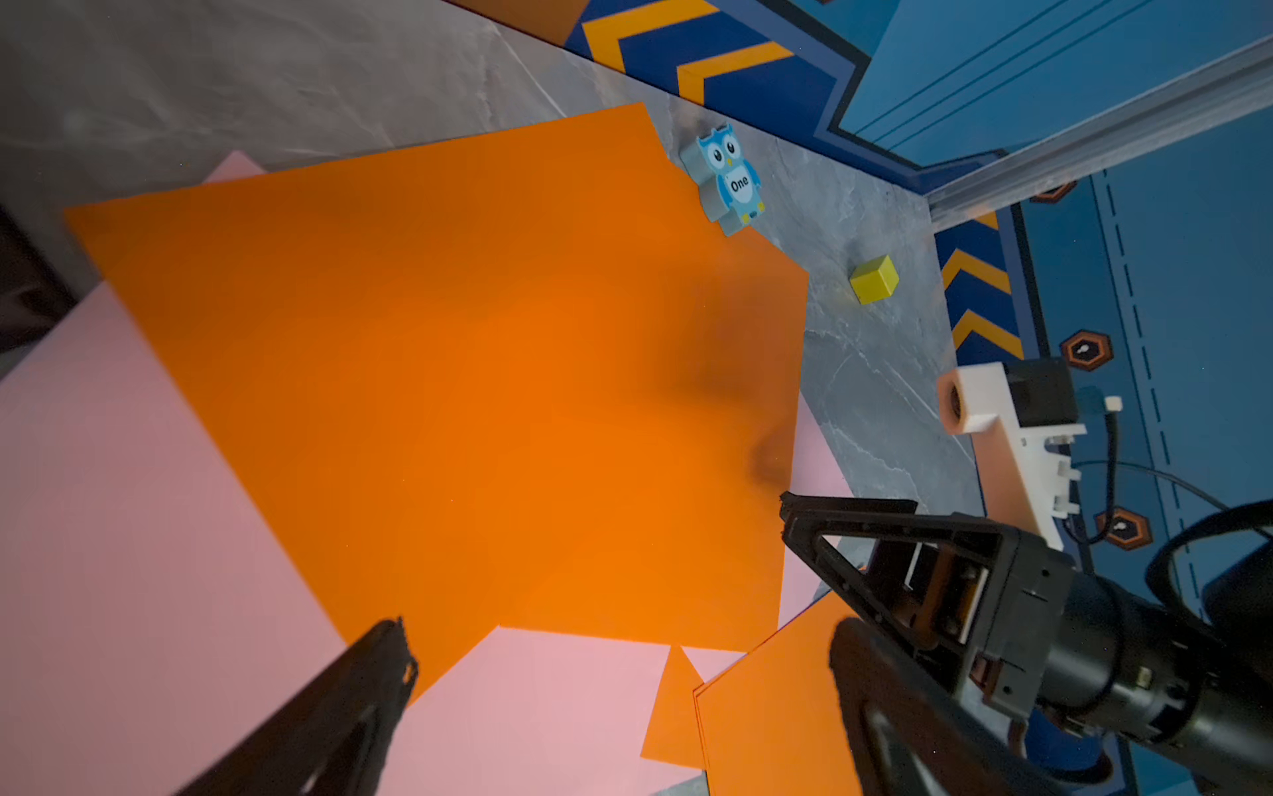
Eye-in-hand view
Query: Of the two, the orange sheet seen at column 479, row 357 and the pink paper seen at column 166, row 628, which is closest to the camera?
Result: pink paper
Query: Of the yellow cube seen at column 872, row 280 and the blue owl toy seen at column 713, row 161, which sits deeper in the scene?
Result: yellow cube
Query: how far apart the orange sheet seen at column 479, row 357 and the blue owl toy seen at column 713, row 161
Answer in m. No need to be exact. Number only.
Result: 0.22
